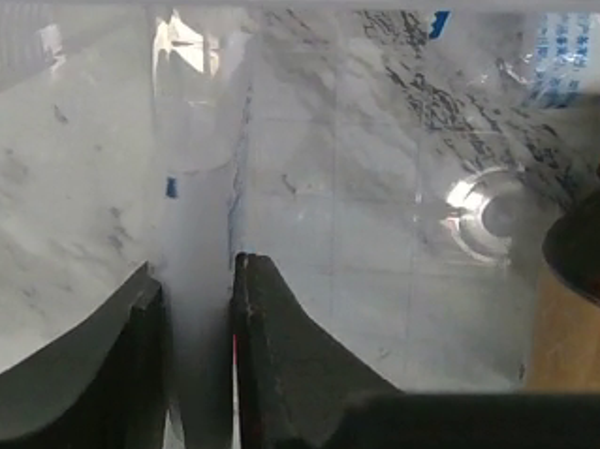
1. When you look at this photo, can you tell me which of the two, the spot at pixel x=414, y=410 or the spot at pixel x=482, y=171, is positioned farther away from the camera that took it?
The spot at pixel x=482, y=171 sits farther back.
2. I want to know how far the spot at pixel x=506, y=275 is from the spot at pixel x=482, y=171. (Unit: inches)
Roughly 1.2 in in a straight line.
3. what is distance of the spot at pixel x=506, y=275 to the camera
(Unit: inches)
The camera is 8.1 in from the spot at pixel x=506, y=275.
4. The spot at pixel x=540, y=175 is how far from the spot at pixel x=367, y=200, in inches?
The distance is about 1.8 in.
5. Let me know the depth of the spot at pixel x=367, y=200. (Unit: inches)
8.0 in from the camera.
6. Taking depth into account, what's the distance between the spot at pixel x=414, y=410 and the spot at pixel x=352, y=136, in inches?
I get 6.5 in.
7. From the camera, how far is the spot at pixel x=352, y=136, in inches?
Its depth is about 7.7 in.
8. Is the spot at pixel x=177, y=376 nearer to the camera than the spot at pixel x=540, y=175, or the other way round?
Closer: the spot at pixel x=177, y=376
